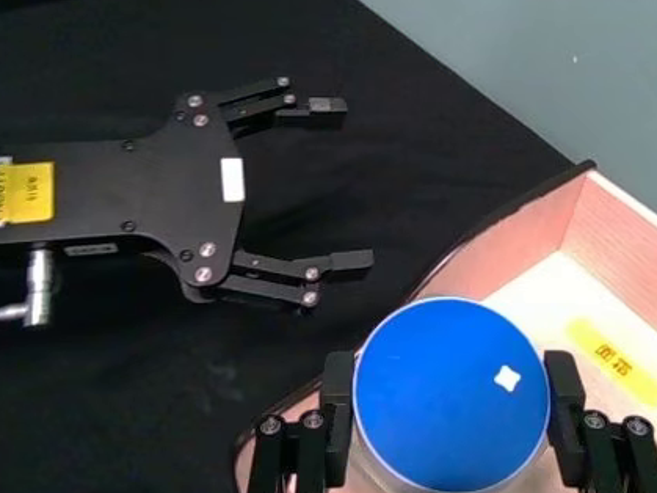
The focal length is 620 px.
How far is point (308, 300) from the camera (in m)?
0.247
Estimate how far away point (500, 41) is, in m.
0.545
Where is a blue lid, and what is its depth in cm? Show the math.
Position in the image: (450, 396)
Edges: (353, 395), (548, 395)
Apparent span = 548 - 353 = 195 px
Real span ≈ 4.8 cm
Depth = focal length × real span / apparent span = 620 × 4.8 / 195 = 15.3 cm
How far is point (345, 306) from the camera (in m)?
0.383
